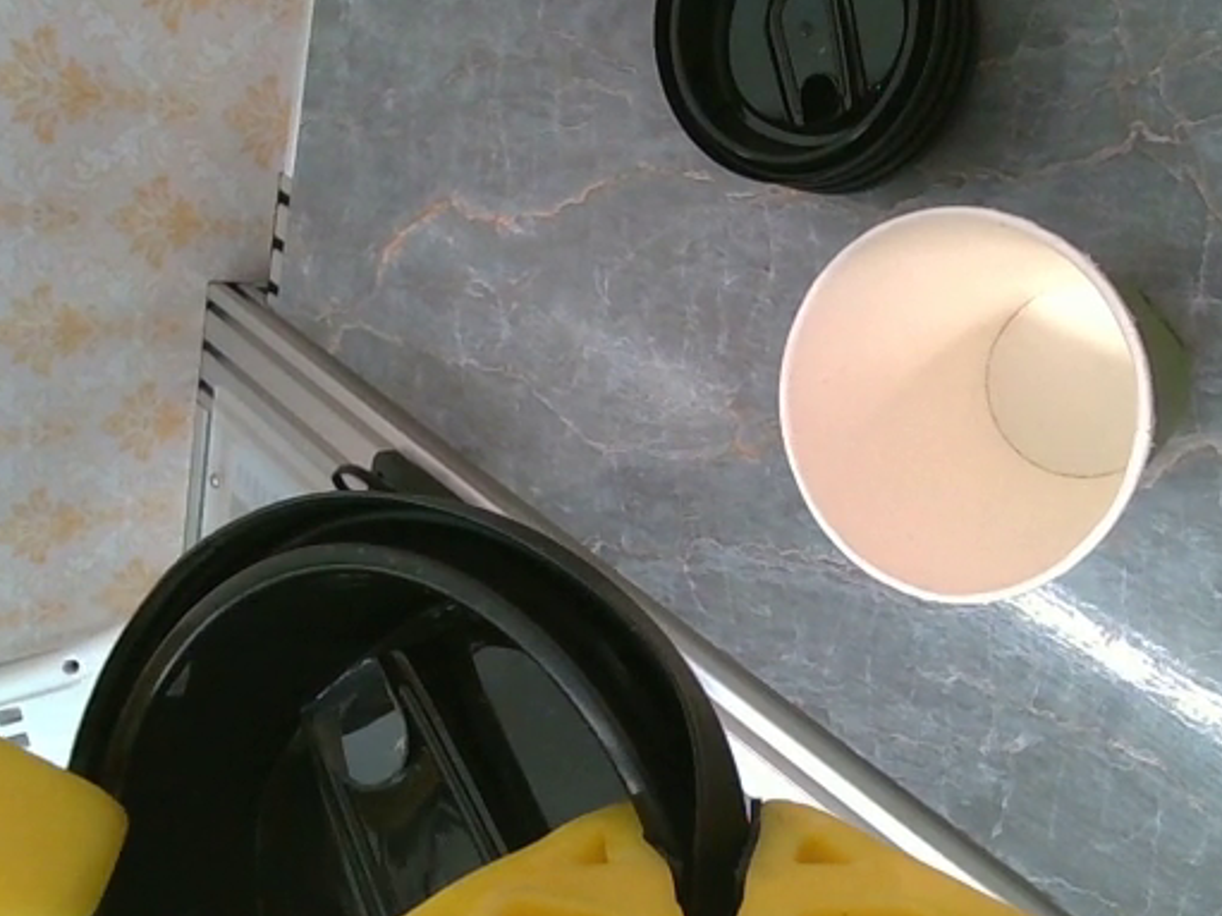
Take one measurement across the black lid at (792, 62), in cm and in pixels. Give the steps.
Real size ≈ 9.5 cm
Endpoints: (658, 62), (969, 62)
Size in the image = 969 - 658 = 311 px
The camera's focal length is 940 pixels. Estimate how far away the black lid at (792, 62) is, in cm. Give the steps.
Distance = focal length · real size / size in the image = 940 · 9.5 / 311 = 28.7 cm
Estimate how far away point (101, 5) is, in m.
0.506
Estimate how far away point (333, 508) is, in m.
0.103
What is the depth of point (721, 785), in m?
0.083
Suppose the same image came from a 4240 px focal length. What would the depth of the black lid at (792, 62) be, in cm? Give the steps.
Distance = focal length · real size / size in the image = 4240 · 9.5 / 311 = 129.5 cm
